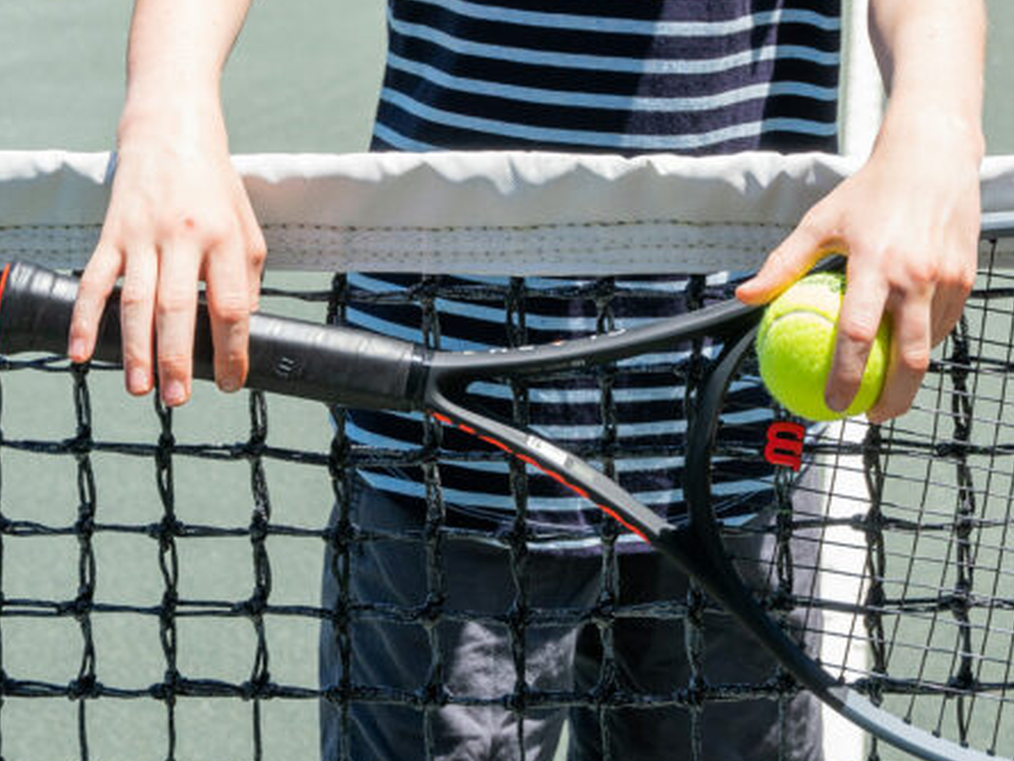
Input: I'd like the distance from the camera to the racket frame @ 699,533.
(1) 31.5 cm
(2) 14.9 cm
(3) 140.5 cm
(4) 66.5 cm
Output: 3
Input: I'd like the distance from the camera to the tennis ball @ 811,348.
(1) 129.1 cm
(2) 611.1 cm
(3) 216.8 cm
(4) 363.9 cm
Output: 1
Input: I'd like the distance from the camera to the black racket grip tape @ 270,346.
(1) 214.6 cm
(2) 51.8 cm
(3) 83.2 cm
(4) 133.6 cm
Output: 4
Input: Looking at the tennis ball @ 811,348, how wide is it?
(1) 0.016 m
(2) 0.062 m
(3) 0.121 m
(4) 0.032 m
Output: 2
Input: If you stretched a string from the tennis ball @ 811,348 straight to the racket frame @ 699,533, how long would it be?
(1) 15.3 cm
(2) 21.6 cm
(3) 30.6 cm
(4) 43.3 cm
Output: 1
